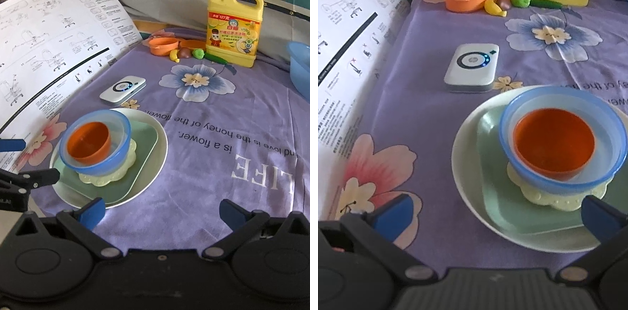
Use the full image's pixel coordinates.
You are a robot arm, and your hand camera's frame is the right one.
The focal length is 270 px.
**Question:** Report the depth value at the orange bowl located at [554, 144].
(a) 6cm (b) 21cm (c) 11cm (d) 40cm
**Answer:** b

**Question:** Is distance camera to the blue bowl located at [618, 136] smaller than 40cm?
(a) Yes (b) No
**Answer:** a

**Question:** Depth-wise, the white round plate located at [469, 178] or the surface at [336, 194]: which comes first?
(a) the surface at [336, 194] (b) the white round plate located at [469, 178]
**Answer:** b

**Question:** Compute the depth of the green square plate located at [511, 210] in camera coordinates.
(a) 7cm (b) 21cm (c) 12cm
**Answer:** b

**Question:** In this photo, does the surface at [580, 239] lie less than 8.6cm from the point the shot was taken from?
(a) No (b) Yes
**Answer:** a

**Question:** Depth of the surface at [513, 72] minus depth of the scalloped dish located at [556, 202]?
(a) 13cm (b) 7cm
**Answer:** a

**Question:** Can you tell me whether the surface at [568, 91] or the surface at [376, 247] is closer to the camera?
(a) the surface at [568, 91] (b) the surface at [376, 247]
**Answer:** b

